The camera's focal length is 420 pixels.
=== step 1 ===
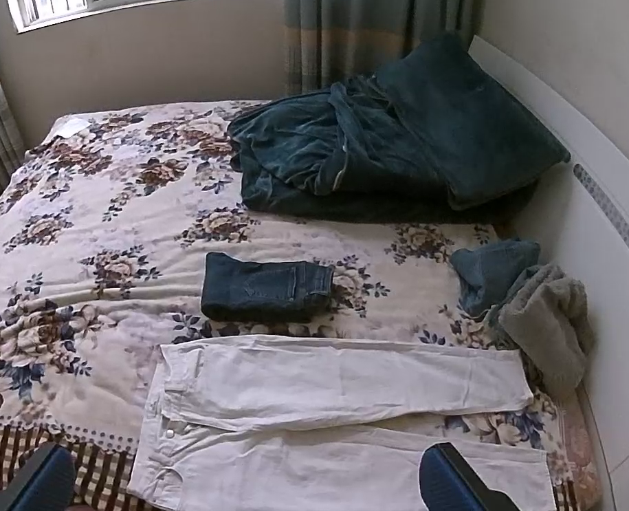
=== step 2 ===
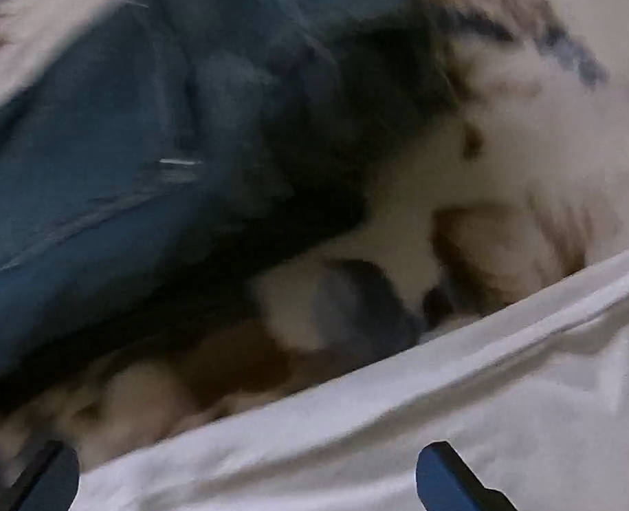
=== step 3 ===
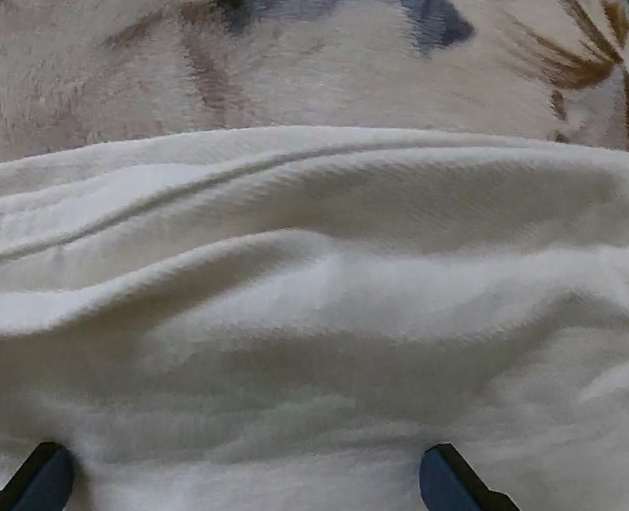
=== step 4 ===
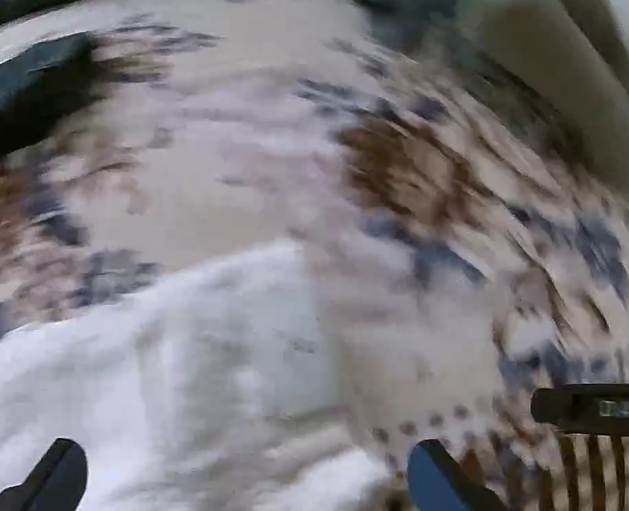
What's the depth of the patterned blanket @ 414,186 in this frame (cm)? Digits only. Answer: 34.9
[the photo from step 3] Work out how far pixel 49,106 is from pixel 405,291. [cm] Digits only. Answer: 10.3
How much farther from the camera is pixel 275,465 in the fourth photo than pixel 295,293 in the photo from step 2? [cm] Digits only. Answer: 5.3
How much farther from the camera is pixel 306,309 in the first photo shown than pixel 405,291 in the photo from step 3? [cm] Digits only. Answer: 83.2
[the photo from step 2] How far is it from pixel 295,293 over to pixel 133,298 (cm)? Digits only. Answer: 5.8
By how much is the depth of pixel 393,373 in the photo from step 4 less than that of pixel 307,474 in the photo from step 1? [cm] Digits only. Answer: 40.3
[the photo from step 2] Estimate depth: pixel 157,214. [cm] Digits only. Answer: 12.8
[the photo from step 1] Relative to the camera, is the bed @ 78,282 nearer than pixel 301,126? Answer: Yes
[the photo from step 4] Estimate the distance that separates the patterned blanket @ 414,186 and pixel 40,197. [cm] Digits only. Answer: 32.3
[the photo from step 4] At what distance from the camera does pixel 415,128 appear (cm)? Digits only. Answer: 38.5
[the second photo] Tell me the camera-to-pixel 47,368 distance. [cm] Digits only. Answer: 15.4
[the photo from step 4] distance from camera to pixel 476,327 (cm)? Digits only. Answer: 27.7
